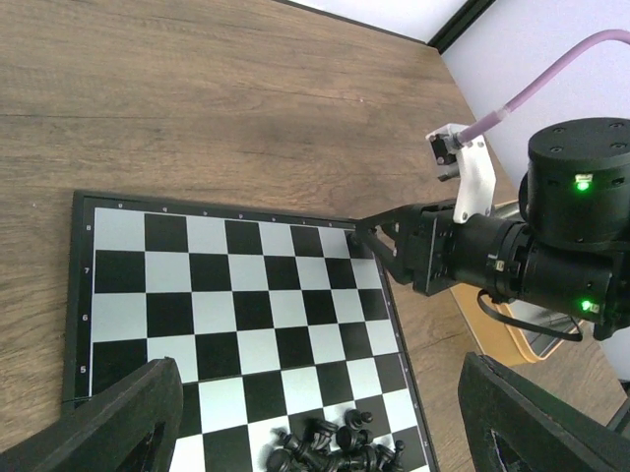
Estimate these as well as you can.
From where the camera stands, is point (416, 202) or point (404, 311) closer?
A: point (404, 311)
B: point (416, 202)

A

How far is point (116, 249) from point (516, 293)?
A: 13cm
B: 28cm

B

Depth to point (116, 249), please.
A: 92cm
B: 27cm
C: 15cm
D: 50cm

B

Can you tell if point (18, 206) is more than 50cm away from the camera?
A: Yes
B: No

B

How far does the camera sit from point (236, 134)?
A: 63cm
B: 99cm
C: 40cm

C

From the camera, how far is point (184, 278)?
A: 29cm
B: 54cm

A

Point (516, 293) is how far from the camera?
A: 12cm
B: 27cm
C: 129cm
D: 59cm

B

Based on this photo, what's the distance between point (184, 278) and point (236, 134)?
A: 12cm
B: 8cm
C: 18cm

C

